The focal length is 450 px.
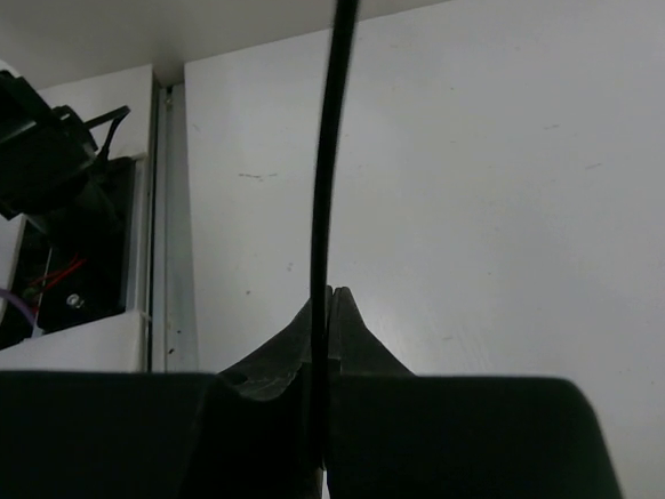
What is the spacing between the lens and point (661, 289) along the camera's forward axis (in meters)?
0.322

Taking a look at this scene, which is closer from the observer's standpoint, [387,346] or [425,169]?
[387,346]

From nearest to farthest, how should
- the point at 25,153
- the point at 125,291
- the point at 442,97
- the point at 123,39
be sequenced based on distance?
the point at 25,153
the point at 125,291
the point at 442,97
the point at 123,39

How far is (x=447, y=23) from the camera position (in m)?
0.591

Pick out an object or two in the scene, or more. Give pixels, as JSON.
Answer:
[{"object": "cable", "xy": [329, 141]}]

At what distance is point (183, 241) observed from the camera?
0.423m

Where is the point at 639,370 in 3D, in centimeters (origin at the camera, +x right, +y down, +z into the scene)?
(20.5, 8.1, 29.0)

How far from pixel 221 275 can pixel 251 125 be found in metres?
0.205

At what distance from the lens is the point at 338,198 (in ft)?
1.390

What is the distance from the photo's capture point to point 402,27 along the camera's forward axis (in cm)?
60.0

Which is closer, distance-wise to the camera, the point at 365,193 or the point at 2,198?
the point at 2,198

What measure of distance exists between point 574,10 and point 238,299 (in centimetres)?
57.2

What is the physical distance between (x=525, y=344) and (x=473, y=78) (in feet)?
1.089

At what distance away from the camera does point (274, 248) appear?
39.8 cm

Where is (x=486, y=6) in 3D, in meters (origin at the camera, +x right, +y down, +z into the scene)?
(0.215, -0.341, 0.607)

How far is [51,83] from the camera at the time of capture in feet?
1.982

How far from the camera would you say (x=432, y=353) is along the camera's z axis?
12.57 inches

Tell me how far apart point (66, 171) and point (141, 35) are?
0.328 meters
